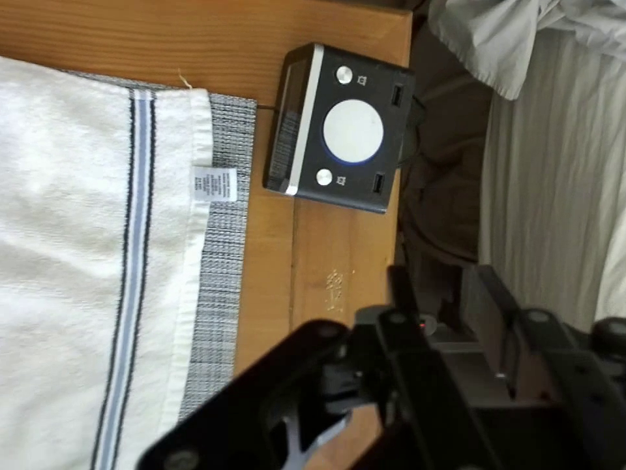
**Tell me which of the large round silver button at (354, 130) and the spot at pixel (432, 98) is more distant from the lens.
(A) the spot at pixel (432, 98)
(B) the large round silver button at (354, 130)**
A

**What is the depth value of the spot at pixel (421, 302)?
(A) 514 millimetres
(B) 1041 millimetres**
B

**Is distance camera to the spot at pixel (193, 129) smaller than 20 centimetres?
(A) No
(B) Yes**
A

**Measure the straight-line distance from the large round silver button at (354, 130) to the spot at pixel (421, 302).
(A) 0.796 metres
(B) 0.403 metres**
A

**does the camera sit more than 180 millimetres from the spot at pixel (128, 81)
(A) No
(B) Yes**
B

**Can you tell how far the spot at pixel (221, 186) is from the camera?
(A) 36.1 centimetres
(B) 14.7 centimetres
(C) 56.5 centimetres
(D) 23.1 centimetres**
A

